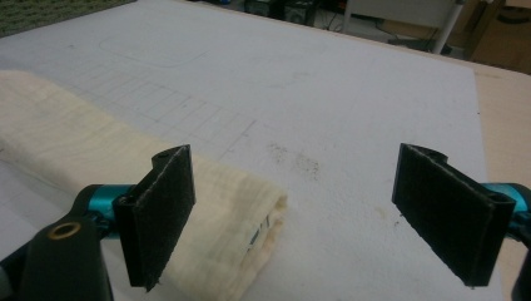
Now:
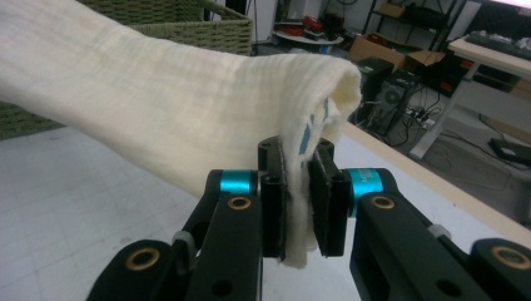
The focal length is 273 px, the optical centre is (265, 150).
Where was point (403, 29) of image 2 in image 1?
out of view
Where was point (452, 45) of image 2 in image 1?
out of view
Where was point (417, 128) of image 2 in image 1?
hidden
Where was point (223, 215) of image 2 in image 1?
on the gripper
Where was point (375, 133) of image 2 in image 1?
hidden
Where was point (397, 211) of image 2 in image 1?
on the gripper
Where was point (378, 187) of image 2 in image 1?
on the gripper
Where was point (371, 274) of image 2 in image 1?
on the gripper
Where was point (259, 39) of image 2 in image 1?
out of view
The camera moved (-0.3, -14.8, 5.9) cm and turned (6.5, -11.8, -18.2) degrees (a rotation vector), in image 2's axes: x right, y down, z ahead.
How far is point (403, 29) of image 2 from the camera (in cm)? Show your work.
Same point in image 1: out of view, so can't triangulate
Depth by eye ≈ 290.5 cm
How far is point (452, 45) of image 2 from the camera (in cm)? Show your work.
Same point in image 1: out of view, so can't triangulate
Depth by eye ≈ 116.2 cm
